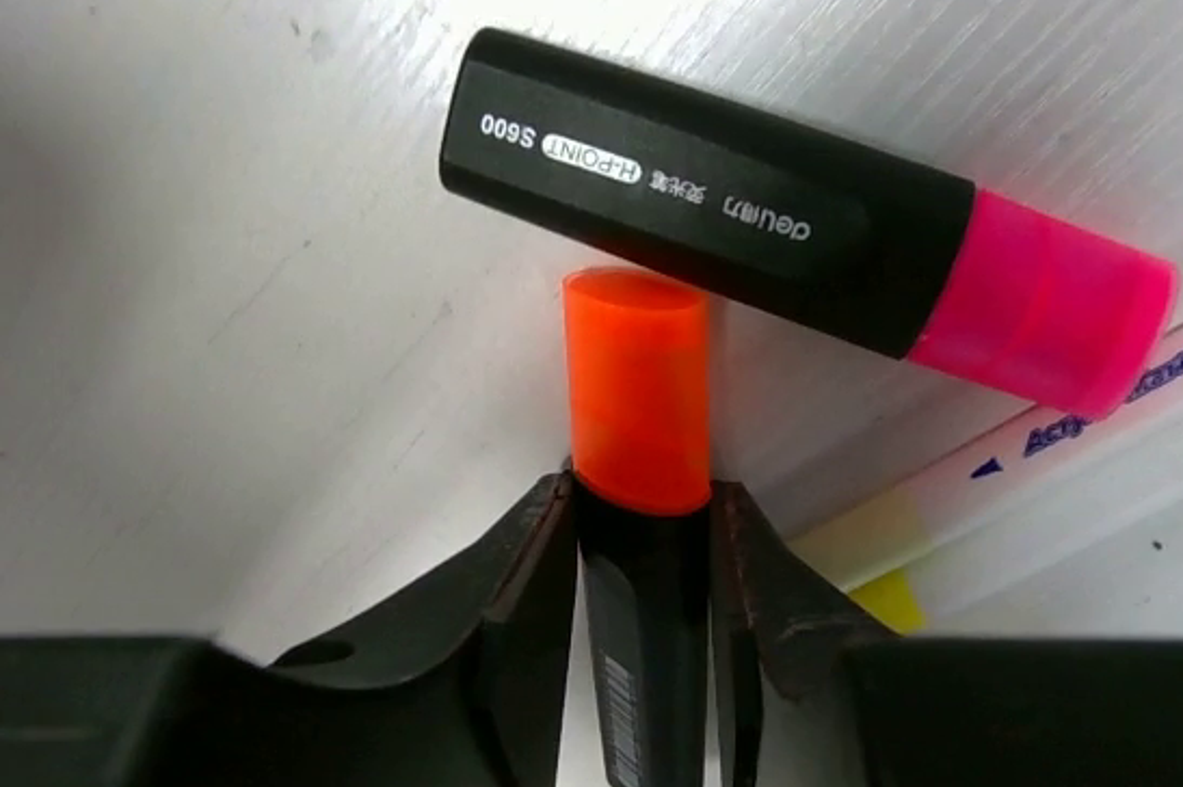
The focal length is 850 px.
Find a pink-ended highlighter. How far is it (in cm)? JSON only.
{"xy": [868, 245], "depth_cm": 11.7}
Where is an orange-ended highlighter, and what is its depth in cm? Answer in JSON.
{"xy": [636, 325], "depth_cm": 12.3}
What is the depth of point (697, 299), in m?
0.127
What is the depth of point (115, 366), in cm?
14.9
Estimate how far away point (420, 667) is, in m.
0.067
